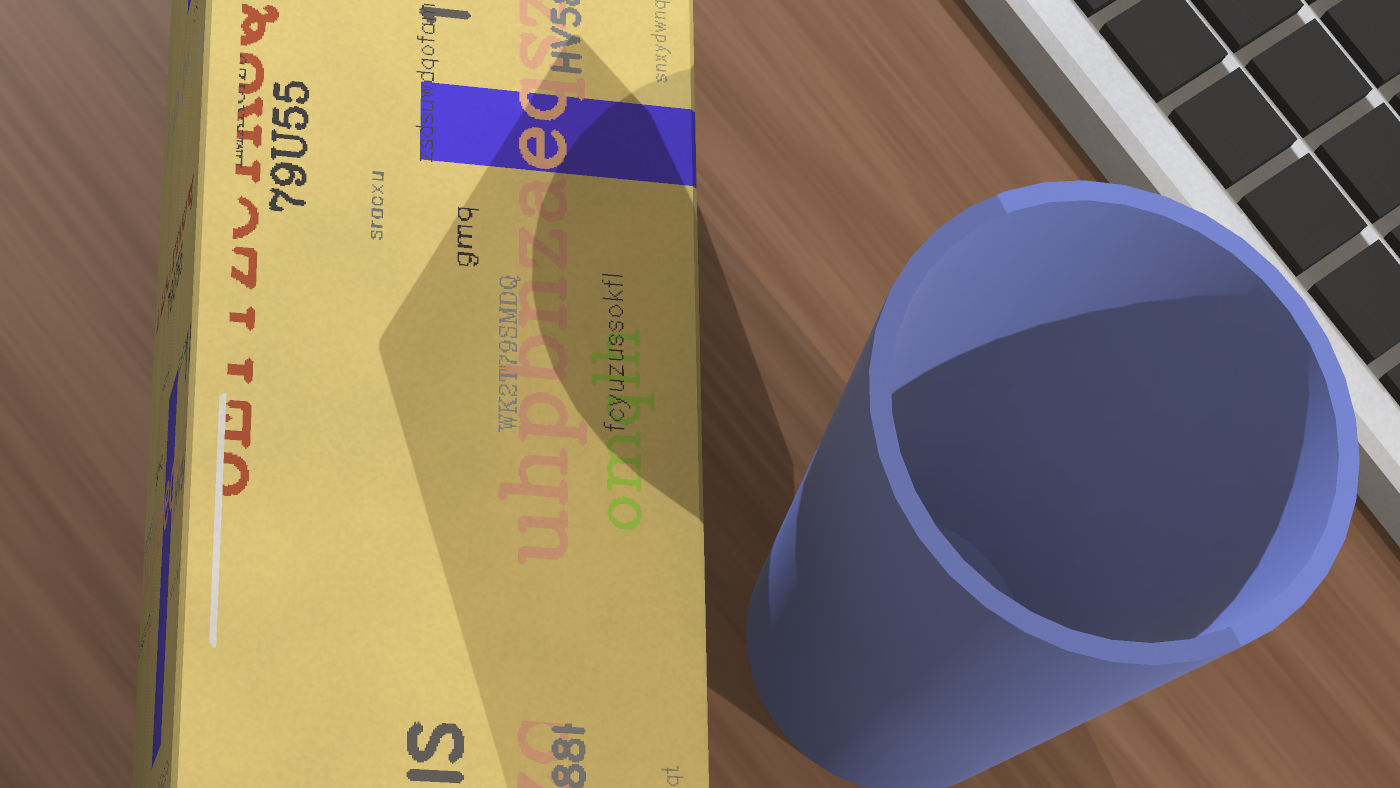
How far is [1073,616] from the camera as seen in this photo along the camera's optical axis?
507 millimetres

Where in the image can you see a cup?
(1061,475)

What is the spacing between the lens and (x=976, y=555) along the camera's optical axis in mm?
525

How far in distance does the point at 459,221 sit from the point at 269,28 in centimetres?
3.9

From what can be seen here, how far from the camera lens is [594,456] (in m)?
0.45

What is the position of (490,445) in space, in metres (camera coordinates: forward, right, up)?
(0.447, -0.029, -0.007)

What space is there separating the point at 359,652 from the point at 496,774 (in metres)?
0.02

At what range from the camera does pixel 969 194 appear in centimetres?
55.6

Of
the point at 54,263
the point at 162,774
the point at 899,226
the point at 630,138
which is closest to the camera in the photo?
the point at 162,774

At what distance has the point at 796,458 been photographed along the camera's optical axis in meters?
0.53

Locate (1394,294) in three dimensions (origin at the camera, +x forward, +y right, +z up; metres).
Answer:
(0.549, 0.117, 0.017)

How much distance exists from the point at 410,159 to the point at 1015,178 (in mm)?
137

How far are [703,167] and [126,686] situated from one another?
0.434 feet

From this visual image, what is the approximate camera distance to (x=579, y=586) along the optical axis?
0.44m

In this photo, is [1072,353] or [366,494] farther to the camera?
[1072,353]

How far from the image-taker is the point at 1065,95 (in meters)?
0.56

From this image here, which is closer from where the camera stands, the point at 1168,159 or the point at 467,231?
the point at 467,231

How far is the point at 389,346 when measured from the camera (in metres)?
0.45
